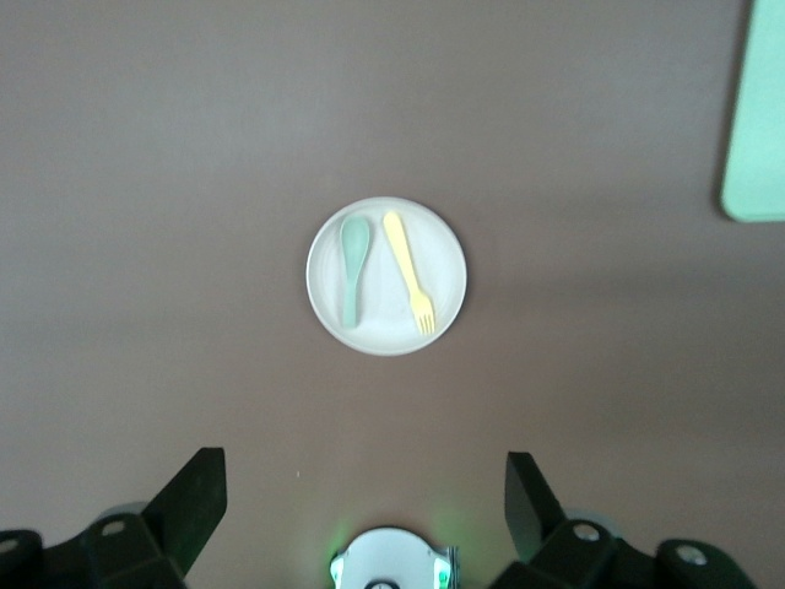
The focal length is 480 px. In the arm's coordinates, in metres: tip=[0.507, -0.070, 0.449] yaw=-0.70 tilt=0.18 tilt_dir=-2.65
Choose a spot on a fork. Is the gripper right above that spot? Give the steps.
Fork: at (407, 274)
Where the gripper would land: (411, 258)
Offset right in the image ~ -0.005 m
Offset up in the image ~ -0.020 m
Image right, in the arm's axes = (cos(yaw), sin(yaw)) = (cos(-0.70), sin(-0.70)) = (0.765, -0.644)
Image up, in the arm's axes = (-sin(yaw), cos(yaw)) = (0.644, 0.765)
Move = offset right * image right + offset up * image up = -0.005 * (0.765, -0.644) + (-0.020) * (0.644, 0.765) = (-0.017, -0.012) m
New position = tip + move = (0.507, -0.070) + (-0.017, -0.012) = (0.490, -0.082) m
Distance to move = sqrt((-0.017)**2 + (-0.012)**2) = 0.021 m
Lined up (within 0.02 m)? 0.021 >= 0.02, so no
